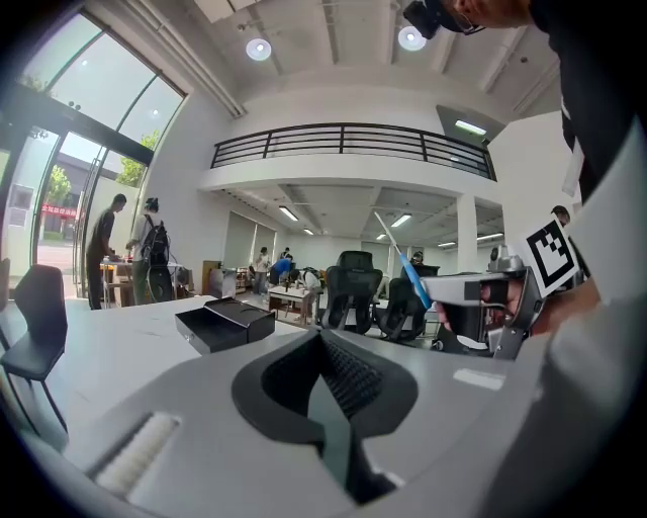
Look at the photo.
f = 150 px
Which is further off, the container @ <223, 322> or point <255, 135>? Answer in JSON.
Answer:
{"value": "point <255, 135>"}
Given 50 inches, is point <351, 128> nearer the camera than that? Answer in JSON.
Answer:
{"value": false}
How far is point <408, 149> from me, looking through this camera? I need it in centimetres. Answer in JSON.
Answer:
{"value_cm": 224.0}
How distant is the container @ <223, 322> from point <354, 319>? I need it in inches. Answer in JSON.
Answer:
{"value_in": 44.6}
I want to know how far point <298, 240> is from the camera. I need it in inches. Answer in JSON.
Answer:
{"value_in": 224.6}
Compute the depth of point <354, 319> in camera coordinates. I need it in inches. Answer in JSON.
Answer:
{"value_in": 52.4}
